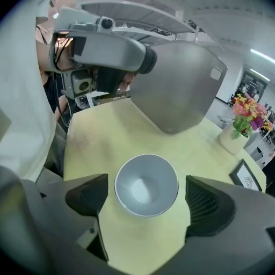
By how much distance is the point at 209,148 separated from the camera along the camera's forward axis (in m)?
0.216

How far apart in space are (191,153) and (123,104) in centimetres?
38.2

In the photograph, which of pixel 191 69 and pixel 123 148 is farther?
pixel 123 148

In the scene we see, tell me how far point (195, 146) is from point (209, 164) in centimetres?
7.2

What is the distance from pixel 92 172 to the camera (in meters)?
0.199

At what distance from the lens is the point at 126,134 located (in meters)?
0.278

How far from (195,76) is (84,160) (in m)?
0.354

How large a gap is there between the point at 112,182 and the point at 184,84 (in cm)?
28.1

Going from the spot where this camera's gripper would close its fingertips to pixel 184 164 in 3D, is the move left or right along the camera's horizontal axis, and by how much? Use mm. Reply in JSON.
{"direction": "right", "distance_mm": 126}

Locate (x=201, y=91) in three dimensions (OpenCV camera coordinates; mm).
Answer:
(150, -110, 143)

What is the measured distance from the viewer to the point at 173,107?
18.7 cm

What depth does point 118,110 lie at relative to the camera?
0.374 metres

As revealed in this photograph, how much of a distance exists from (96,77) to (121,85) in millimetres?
46

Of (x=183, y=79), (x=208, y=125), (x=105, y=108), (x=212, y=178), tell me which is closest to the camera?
(x=183, y=79)

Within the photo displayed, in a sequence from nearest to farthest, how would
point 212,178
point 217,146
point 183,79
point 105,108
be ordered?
point 183,79 < point 212,178 < point 217,146 < point 105,108

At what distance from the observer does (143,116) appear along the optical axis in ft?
1.099

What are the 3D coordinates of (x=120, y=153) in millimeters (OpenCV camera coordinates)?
(-50, 46, 234)

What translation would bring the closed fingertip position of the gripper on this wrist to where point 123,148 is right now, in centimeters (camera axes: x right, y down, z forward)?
(-4.6, -1.6, 13.5)

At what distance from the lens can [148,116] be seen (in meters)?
0.316

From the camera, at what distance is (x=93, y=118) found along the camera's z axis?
35.0cm

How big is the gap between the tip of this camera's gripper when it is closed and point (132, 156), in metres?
0.119

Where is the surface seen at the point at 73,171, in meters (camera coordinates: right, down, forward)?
(-0.189, 0.102, 0.198)

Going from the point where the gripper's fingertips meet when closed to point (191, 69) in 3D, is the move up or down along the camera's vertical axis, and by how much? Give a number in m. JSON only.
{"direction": "up", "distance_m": 0.184}

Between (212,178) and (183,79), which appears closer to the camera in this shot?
(183,79)

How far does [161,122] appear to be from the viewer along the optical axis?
0.251m

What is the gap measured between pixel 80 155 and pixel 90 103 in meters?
1.003

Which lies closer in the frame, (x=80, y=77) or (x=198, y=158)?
(x=80, y=77)
